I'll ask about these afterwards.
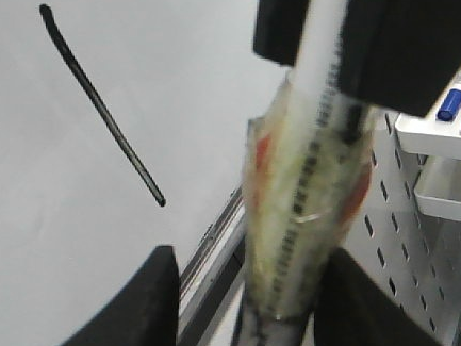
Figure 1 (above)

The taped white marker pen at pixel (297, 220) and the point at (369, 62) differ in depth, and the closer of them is the point at (369, 62).
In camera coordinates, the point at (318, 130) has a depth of 8.9 centimetres.
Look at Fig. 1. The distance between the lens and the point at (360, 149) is 9.2 centimetres.
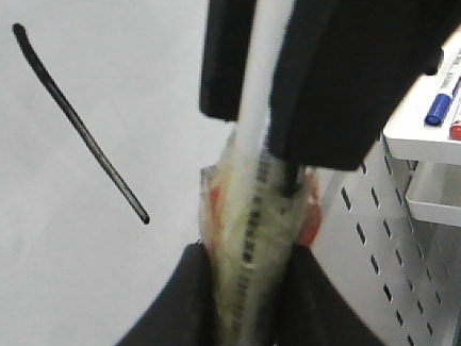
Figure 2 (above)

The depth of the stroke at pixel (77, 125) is 20.6 centimetres.
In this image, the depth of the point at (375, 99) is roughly 8.9 centimetres.
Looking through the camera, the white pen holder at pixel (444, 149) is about 43.4 centimetres away.
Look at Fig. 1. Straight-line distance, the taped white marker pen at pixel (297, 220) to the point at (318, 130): 2.0 centimetres.
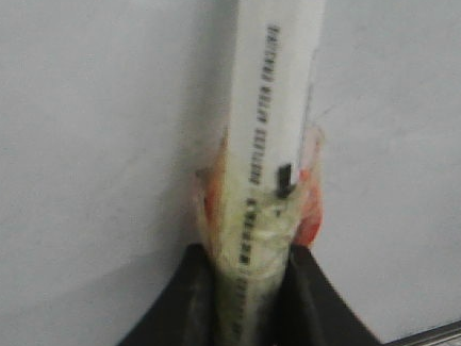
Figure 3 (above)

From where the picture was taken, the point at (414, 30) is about 11.9 centimetres away.
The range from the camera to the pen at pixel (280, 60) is 8.7 centimetres.
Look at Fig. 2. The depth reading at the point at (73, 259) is 21.0 centimetres.
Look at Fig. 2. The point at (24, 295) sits 19.4 centimetres from the camera.
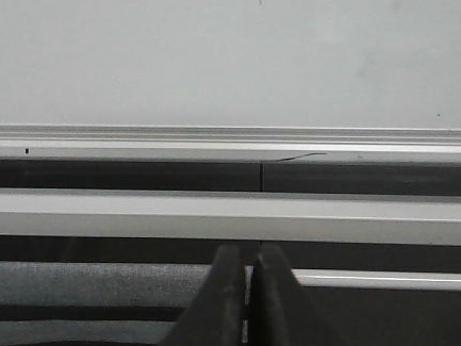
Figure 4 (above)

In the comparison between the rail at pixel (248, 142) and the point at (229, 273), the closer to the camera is the point at (229, 273).
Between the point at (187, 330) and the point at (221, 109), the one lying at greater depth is the point at (221, 109).
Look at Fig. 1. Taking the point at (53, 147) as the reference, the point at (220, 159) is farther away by 7.6 centimetres.
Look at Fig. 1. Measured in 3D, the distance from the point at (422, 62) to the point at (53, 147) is 14.8 centimetres.
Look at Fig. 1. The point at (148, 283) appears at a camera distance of 9.8 centimetres.
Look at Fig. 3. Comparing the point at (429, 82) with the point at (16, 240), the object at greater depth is the point at (429, 82).
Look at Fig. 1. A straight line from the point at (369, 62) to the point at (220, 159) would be 19.3 centimetres long.
